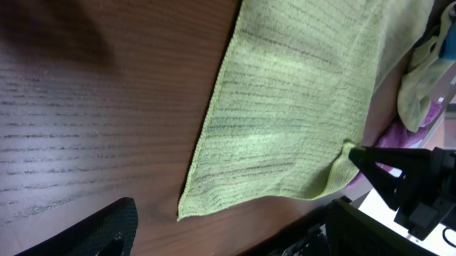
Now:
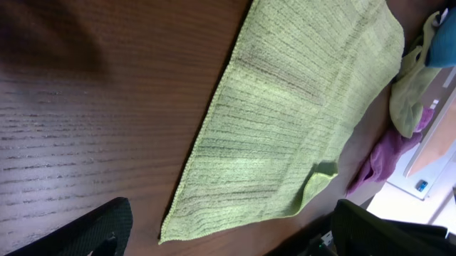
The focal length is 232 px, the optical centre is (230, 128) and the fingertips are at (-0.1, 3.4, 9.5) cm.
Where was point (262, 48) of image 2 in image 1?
[269, 15]
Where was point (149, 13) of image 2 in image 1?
out of view
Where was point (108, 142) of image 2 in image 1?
[114, 115]
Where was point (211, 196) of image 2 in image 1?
[225, 173]
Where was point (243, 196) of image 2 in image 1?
[258, 171]
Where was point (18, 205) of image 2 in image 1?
[19, 175]
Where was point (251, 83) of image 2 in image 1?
[259, 56]
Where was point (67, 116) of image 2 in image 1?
[71, 83]
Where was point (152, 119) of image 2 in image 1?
[161, 94]
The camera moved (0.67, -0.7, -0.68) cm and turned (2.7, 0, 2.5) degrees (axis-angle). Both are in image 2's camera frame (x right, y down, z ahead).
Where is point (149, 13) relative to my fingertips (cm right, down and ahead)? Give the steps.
Match in image 1: out of view, so can't triangulate
Depth ≈ 12.3 cm
Right of the camera = (x - centre x) × depth / focal length = (149 - 230) × 12.3 / 232 = -4.3 cm
Down from the camera = (y - centre y) × depth / focal length = (13 - 128) × 12.3 / 232 = -6.1 cm
Offset = (right, down, depth) - fingertips = (-4.3, -6.1, 12.3) - (-0.1, 3.4, 9.5) = (-4.2, -9.5, 2.8) cm
Would the fingertips close on that exact spot? no
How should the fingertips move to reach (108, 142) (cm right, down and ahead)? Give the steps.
Match in image 1: (114, 115)
Lens distortion: small
Corrected for the turn = (114, 115) rotated by (-2.7, 0, -2.5) degrees = (114, 131)
Shift in y = 131 - 142 = -11 px
Pixels from centre = 131 - 128 = 3 px
Depth = (focal length × move down - pixels from centre × move ahead) / shift = (232 × (-0.7) - 3 × (-0.68)) / (-11) = (-162.4 - (-2.04)) / (-11) = -160.36 / (-11) = 14.6 cm
Right of the camera = (x - centre x) × depth / focal length = (108 - 230) × 14.6 / 232 = -7.7 cm
Down from the camera = (y - centre y) × depth / focal length = (142 - 128) × 14.6 / 232 = 0.9 cm
Offset = (right, down, depth) - fingertips = (-7.7, 0.9, 14.6) - (-0.1, 3.4, 9.5) = (-7.6, -2.5, 5.1) cm
Would the fingertips close on that exact spot? no
